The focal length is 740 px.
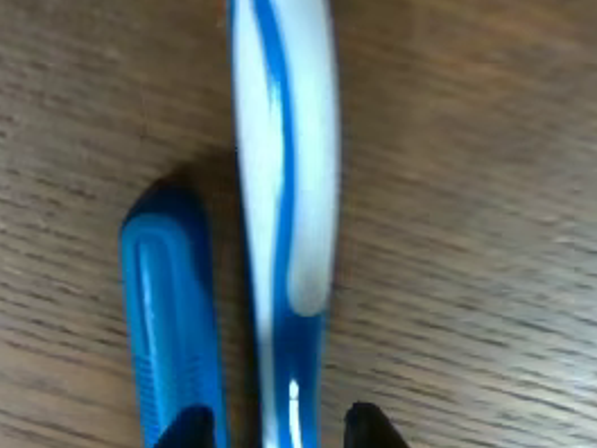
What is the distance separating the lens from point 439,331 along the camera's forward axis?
0.344ft

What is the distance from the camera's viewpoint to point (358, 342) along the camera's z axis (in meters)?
0.107

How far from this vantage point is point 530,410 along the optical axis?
11.0cm

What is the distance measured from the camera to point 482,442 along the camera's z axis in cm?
11.4

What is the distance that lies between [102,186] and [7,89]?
0.057 feet

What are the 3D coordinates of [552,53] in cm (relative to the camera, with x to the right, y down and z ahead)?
(3.0, -2.0, 8.5)

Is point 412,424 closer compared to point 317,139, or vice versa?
point 317,139

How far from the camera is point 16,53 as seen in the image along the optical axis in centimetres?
9.1

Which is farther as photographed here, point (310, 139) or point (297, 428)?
point (297, 428)

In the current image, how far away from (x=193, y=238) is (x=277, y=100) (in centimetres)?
2.3

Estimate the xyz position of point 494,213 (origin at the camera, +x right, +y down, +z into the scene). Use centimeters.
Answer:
(2.5, -0.1, 9.5)

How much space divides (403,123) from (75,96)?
42 millimetres

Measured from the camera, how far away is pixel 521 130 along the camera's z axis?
0.294 feet

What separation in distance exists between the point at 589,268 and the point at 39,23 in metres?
0.077

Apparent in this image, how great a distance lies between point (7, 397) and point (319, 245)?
0.061 metres

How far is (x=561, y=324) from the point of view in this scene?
102mm

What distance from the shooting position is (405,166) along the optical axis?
0.093m

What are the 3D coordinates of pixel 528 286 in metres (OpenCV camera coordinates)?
(0.031, 0.008, 0.100)

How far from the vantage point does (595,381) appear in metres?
0.106
